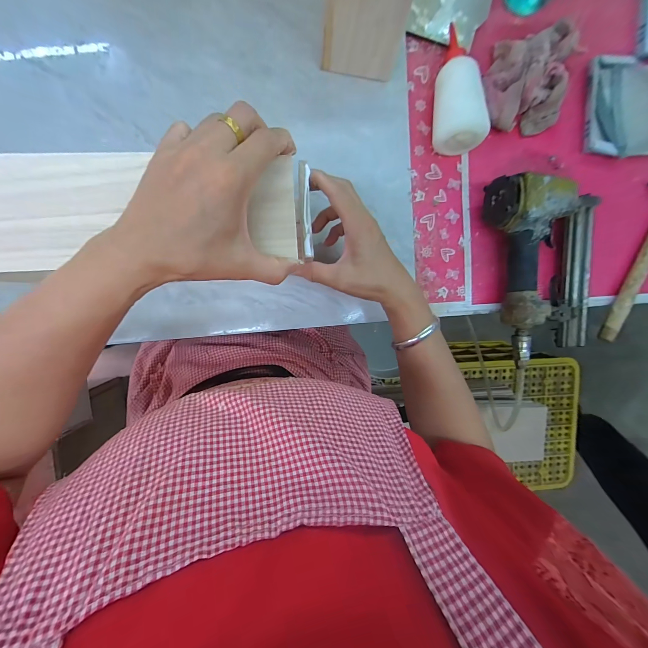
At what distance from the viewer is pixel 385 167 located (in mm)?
385

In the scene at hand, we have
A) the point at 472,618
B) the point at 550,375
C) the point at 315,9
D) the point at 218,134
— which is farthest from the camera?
the point at 550,375

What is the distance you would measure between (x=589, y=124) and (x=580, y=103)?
0.033m

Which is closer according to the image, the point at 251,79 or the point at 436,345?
the point at 436,345

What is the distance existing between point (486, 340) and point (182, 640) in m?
1.131

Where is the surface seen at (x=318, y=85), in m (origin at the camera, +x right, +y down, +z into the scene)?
(-0.008, -0.304, 0.379)

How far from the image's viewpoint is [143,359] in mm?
471

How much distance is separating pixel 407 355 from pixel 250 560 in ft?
0.808

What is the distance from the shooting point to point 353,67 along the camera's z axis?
36.9cm

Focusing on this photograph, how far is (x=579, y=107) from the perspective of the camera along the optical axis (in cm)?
42.3

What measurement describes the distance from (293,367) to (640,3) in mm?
702

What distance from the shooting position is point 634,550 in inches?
44.44

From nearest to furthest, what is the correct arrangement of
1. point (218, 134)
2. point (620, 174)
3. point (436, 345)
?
1. point (218, 134)
2. point (436, 345)
3. point (620, 174)

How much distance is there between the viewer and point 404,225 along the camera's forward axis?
15.88 inches

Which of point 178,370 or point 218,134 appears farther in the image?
point 178,370

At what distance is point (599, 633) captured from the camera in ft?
0.487

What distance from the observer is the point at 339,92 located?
0.381 metres

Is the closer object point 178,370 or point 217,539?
point 217,539

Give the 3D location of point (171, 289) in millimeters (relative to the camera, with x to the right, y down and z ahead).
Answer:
(-194, -44, 378)

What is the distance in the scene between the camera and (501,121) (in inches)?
15.83

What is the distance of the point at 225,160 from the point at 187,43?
11.89 inches

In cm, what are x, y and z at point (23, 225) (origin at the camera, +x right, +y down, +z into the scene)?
(-24.0, -7.9, 23.7)

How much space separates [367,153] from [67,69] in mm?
366
